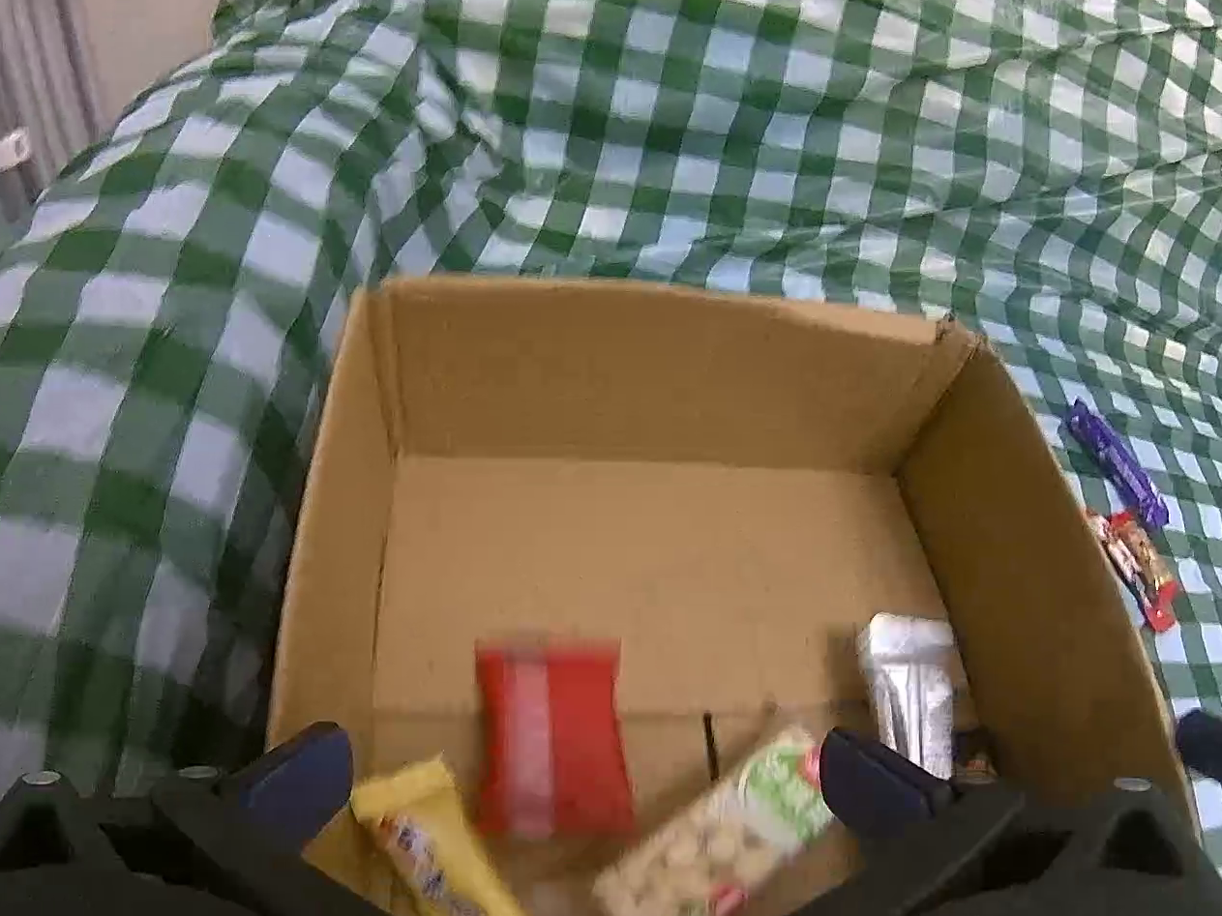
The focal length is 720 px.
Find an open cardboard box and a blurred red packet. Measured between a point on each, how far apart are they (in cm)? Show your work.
Open cardboard box: at (650, 366), depth: about 30.7 cm
Blurred red packet: at (551, 743), depth: about 26.1 cm
Gap in the image plane: about 15.8 cm
Depth gap = 30.7 - 26.1 = 4.6 cm
Total distance = sqrt(gap in the image plane^2 + depth gap^2) = sqrt(15.8^2 + 4.6^2) = 16.5 cm
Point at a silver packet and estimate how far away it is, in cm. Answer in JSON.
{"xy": [907, 685], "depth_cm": 27.6}
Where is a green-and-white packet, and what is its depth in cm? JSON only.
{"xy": [723, 830], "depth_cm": 23.3}
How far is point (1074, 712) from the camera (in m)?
0.233
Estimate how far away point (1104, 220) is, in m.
0.475
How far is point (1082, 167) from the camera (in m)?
0.442
